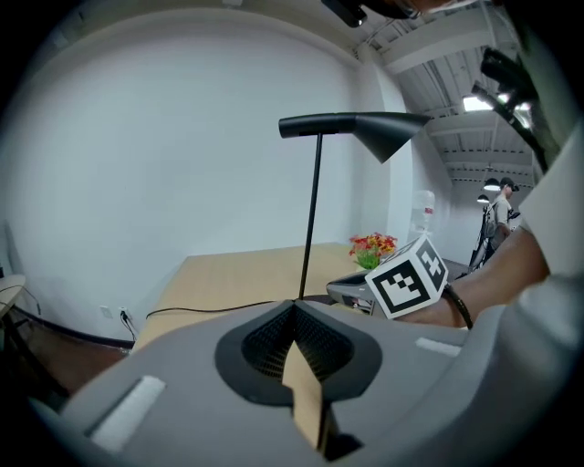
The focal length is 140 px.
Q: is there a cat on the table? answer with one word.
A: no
Q: which is nearer, the pole near (311, 219) or point (169, 293)
A: The pole near (311, 219).
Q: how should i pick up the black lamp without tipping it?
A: hold its upright pole and lift gently
Q: Camera-to-shade near (382, 131) range, in inches? Round it.
A: About 7 inches.
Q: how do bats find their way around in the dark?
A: many bats use echolocation, making sounds and listening for the echoes.
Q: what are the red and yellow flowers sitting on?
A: the flowers are on the light wooden table.
